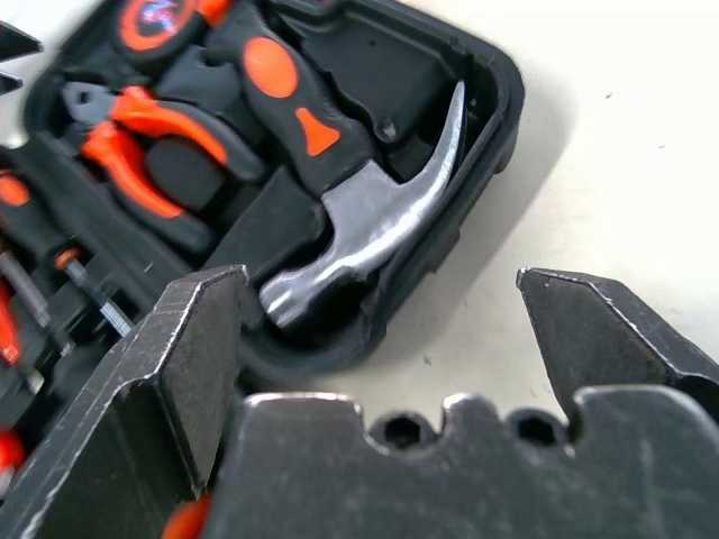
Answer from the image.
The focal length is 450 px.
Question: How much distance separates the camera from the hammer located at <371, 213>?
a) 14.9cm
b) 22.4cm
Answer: a) 14.9cm

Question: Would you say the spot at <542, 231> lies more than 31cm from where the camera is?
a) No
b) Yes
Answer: a) No

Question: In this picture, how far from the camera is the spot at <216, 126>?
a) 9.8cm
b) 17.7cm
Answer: b) 17.7cm

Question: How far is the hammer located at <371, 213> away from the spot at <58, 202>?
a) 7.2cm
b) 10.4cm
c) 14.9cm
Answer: c) 14.9cm

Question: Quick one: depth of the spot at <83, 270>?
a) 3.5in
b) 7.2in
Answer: b) 7.2in

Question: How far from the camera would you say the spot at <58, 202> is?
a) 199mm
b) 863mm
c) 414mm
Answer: a) 199mm

